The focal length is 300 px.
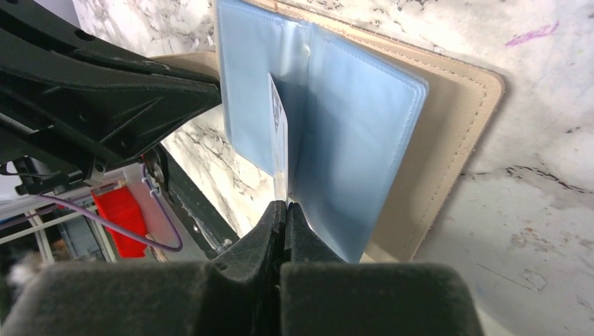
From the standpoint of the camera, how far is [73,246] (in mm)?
2234

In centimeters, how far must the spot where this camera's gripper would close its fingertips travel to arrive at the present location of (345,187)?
3.4

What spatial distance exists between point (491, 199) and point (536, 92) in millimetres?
36

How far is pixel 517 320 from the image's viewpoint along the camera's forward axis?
109 mm

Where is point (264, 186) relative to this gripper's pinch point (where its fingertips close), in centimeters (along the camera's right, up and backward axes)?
(-2.0, 0.7, -7.1)

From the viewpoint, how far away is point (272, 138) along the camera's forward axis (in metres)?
0.17

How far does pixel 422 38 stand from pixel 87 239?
2.78m

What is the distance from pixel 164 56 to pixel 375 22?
160 millimetres

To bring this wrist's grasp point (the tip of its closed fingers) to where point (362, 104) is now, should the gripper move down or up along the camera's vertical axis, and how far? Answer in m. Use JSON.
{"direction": "up", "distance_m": 0.043}

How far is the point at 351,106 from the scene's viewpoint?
0.12m

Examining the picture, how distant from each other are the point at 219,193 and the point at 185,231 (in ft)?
0.66

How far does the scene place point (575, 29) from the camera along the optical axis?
72 mm

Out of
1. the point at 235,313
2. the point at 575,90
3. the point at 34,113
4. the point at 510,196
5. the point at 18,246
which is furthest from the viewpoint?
the point at 18,246

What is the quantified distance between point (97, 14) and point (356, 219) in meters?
0.48

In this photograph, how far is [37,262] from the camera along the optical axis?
6.992 feet

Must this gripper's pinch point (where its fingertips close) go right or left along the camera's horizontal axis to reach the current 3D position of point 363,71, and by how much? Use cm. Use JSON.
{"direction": "right", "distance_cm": 2.8}

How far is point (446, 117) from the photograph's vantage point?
10.2cm

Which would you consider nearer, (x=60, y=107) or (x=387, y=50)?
(x=387, y=50)

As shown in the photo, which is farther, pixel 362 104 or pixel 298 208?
pixel 298 208

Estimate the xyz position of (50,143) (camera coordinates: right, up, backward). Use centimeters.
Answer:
(-14.3, 1.5, -17.3)

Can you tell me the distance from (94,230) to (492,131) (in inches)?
109.14

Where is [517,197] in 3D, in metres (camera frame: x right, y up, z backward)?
(0.069, -0.009, -0.095)

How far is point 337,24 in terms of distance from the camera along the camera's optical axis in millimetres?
123

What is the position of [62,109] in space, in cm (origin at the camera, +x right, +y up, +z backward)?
(-13.0, 3.3, -16.5)

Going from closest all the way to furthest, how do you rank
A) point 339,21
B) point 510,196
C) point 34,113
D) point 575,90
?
point 575,90 → point 510,196 → point 339,21 → point 34,113

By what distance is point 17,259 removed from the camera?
209.8cm

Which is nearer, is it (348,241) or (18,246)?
(348,241)
